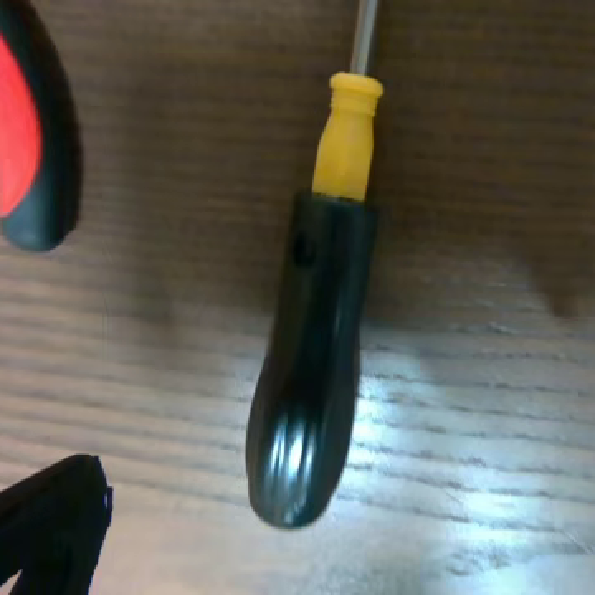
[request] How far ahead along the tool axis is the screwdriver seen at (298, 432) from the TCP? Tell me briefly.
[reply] Roughly 1.7 centimeters ahead of the tips.
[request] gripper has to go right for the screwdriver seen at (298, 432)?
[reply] nope
